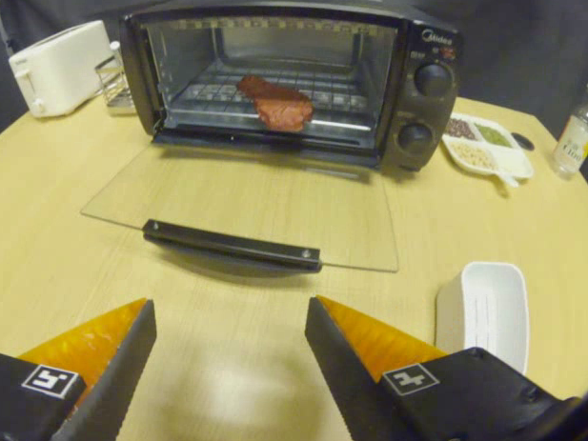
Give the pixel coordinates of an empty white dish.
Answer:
(486, 310)

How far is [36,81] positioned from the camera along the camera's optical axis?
0.331 meters

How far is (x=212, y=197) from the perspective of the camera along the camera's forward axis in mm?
307

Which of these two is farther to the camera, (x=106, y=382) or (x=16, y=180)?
(x=16, y=180)

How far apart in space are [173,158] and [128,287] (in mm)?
203

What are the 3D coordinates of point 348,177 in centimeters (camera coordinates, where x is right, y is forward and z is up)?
(6.4, 35.0, 5.5)

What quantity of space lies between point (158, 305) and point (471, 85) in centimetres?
79.2

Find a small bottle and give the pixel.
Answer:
[577,130]

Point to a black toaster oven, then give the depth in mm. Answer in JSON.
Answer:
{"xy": [425, 94], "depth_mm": 254}

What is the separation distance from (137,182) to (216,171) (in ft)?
0.306

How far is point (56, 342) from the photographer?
82 millimetres

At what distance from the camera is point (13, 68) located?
11.57 inches

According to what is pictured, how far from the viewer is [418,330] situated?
217 millimetres

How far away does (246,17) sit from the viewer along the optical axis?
218mm

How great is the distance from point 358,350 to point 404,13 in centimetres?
31.7

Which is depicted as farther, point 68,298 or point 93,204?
point 93,204

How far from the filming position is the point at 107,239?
0.251 metres

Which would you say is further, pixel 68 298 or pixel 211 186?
pixel 211 186

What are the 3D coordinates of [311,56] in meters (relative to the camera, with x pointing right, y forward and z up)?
(0.042, 0.445, 0.309)

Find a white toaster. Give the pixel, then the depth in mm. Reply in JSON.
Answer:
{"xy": [60, 68], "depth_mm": 346}

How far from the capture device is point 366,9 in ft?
0.671

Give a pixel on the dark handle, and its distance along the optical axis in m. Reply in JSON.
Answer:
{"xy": [232, 245], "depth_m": 0.219}
